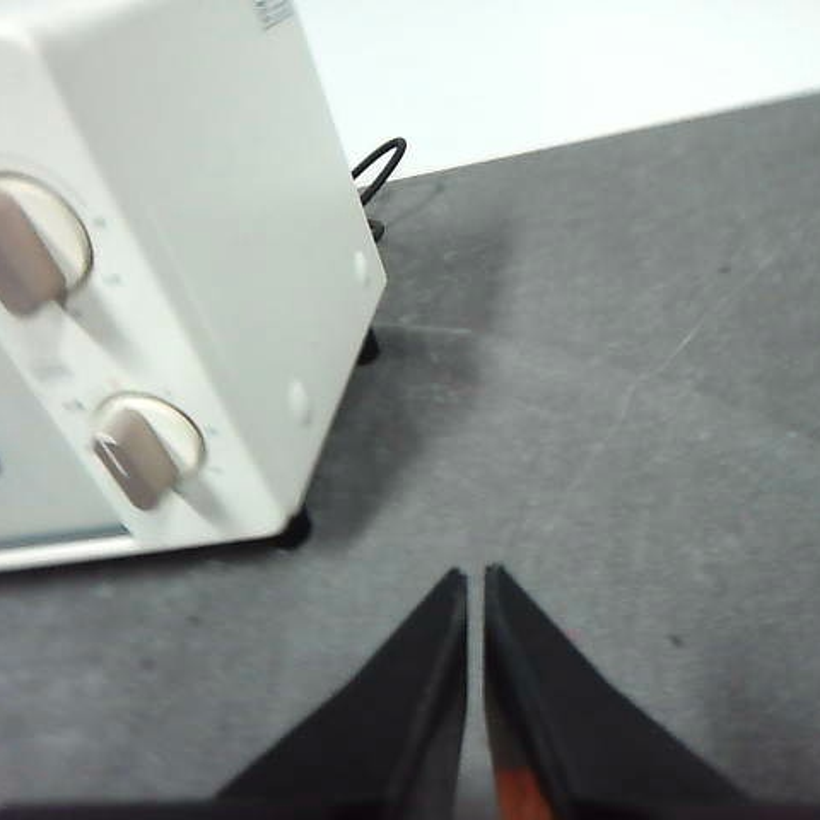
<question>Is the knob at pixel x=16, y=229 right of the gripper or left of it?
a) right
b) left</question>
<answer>b</answer>
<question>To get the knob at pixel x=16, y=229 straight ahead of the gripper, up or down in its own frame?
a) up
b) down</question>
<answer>a</answer>
